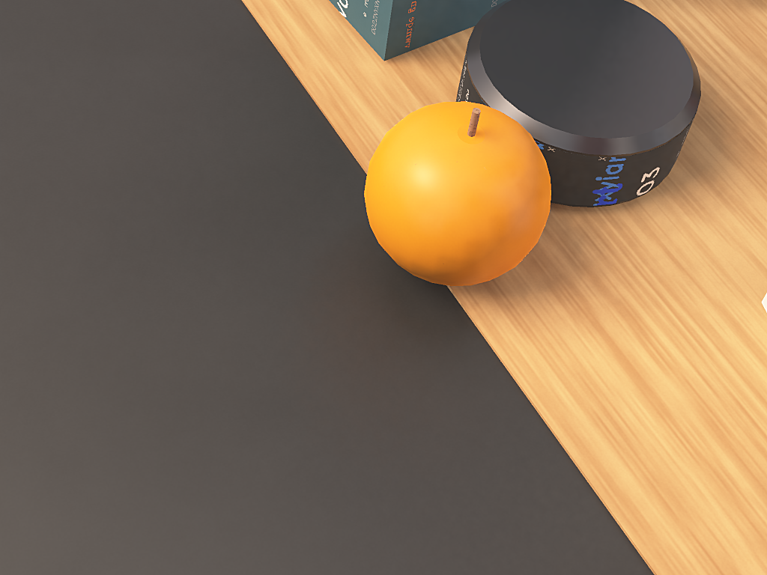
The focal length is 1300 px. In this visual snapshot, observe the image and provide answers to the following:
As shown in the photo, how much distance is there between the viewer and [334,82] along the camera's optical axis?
19.30 inches

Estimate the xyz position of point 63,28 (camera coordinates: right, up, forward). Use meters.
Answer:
(-0.122, 0.098, 0.494)

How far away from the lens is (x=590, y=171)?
0.445 metres

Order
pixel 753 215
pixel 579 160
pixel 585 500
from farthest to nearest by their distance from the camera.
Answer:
1. pixel 753 215
2. pixel 579 160
3. pixel 585 500

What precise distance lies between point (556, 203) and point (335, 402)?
11.4cm

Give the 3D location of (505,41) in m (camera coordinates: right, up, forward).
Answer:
(0.044, 0.088, 0.462)

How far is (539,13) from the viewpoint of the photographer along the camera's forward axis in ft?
1.552

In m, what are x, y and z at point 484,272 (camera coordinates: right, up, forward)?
(0.032, 0.005, 0.411)

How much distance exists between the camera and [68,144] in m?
0.459

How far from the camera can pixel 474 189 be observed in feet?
1.297

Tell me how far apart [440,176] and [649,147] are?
0.287 feet

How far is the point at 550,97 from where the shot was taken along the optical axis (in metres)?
0.447

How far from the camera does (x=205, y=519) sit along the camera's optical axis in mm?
377

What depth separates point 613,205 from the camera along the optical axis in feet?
1.533

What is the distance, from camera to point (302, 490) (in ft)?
1.266

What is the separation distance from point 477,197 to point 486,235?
12 millimetres

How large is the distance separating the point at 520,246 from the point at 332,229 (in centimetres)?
7.3

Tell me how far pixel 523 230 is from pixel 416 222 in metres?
0.034

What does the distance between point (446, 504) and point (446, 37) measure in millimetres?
205

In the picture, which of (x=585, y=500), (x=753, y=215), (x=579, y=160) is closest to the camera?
(x=585, y=500)

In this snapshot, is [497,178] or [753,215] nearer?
[497,178]

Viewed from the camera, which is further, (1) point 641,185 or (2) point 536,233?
(1) point 641,185
